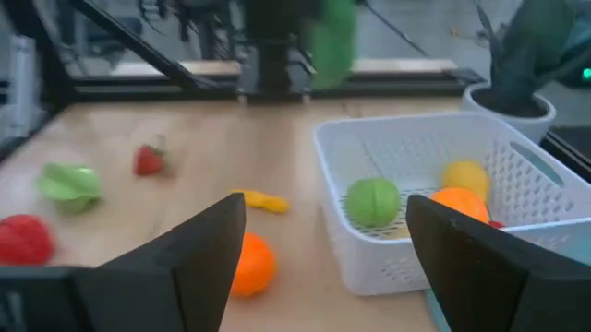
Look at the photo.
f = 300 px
(1) Planning a pinch grasp on the red strawberry at pixel (x=149, y=162): how wide is it?
1. 3.3 cm 2. 10.9 cm 3. 6.0 cm
Solution: 1
(2) For this image, determine the depth of the red strawberry at pixel (x=149, y=162).
1. 68.1 cm 2. 35.7 cm
Solution: 2
(3) depth of the yellow lemon at pixel (x=464, y=173)
1. 31.1 cm 2. 45.5 cm
Solution: 1
(4) what's the real distance the yellow lemon at pixel (x=464, y=173) to the red strawberry at pixel (x=149, y=162)
1. 35.3 cm 2. 63.7 cm 3. 114.7 cm 4. 19.6 cm
Solution: 1
